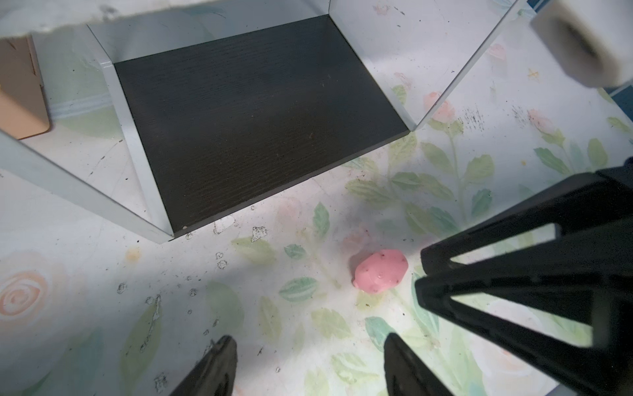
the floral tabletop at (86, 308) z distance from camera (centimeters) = 18
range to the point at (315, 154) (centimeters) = 24
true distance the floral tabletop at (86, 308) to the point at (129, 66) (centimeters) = 22
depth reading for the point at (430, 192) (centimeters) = 26
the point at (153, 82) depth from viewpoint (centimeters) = 23
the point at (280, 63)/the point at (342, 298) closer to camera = point at (342, 298)
